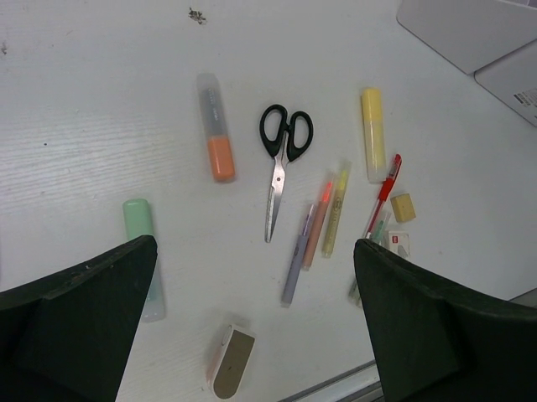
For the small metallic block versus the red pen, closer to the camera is the small metallic block.
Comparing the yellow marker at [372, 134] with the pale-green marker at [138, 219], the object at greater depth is the yellow marker.
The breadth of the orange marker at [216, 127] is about 2 centimetres.
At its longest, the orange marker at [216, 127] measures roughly 12 centimetres.
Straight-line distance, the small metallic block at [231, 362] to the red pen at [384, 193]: 26 centimetres.
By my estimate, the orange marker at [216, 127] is 35 centimetres from the camera.
